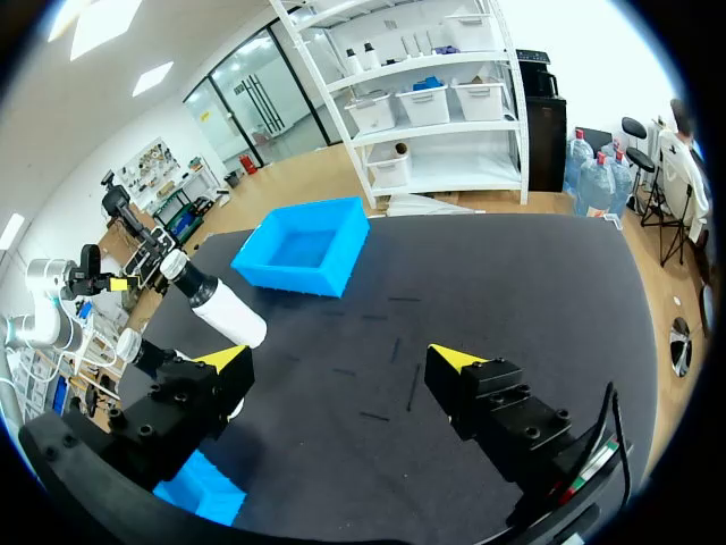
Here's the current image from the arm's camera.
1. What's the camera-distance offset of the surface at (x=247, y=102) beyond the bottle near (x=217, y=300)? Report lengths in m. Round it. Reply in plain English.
With the bottle near (x=217, y=300) set to zero depth, the surface at (x=247, y=102) sits at 2.8 metres.
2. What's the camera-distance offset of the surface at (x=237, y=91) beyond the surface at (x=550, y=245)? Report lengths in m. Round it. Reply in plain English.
With the surface at (x=550, y=245) set to zero depth, the surface at (x=237, y=91) sits at 2.6 metres.
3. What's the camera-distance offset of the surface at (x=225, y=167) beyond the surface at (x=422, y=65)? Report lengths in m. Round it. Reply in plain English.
With the surface at (x=422, y=65) set to zero depth, the surface at (x=225, y=167) sits at 3.4 metres.
